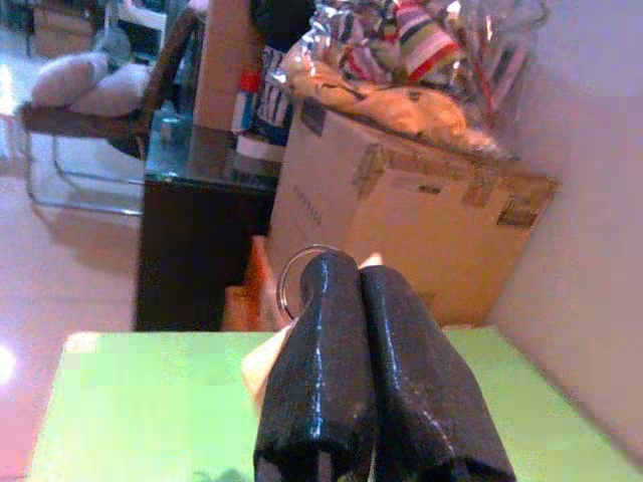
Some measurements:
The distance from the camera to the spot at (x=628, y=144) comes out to 53.4 centimeters.
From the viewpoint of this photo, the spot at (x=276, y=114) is 104.5 centimeters away.
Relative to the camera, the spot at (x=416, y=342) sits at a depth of 6.6 centimeters.
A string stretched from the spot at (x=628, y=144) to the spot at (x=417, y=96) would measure 28.5 centimeters.
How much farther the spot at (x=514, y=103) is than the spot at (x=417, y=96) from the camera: 12.2 centimeters.
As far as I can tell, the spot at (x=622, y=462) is 49.7 centimeters from the camera.
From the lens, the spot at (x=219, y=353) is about 45.7 centimeters away.
